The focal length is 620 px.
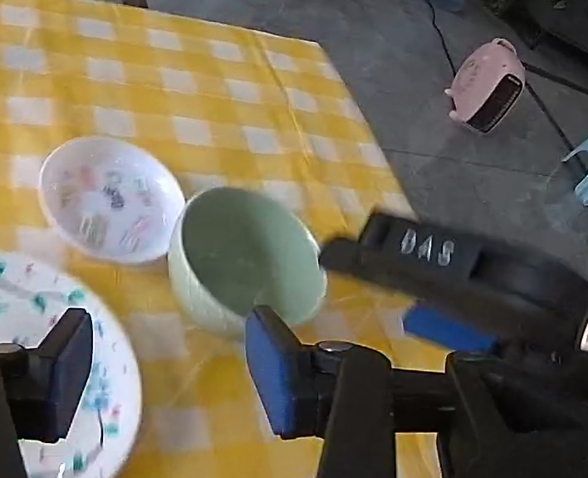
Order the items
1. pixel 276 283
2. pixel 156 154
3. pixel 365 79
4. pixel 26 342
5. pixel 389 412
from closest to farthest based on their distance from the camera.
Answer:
1. pixel 389 412
2. pixel 26 342
3. pixel 276 283
4. pixel 156 154
5. pixel 365 79

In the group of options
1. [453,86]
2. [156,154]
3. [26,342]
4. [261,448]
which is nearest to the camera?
[26,342]

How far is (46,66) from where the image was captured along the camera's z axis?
0.42 metres

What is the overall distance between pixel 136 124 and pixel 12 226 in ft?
0.45

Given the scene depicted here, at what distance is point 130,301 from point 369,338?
0.568 feet

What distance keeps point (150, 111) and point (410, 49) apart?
151.2 cm

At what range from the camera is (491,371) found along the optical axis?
0.10m

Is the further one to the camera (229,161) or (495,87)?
(495,87)

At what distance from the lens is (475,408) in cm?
8.7

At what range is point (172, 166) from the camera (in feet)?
1.41

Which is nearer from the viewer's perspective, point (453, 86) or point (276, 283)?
point (276, 283)

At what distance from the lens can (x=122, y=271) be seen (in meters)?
0.36

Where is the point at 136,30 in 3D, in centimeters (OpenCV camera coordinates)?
(-13.2, -18.0, 49.9)

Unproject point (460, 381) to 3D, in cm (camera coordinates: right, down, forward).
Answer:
(2.7, 2.3, 9.6)

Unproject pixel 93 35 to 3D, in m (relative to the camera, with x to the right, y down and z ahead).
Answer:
(-0.161, -0.166, 0.467)

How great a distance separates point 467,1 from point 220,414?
2501mm

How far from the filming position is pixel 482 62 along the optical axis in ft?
5.29

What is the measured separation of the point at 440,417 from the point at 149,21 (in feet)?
1.63

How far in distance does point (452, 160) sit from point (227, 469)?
4.305 ft

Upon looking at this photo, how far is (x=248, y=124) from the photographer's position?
1.648ft

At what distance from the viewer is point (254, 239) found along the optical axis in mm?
387

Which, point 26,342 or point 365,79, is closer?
point 26,342

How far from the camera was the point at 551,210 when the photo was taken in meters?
1.68
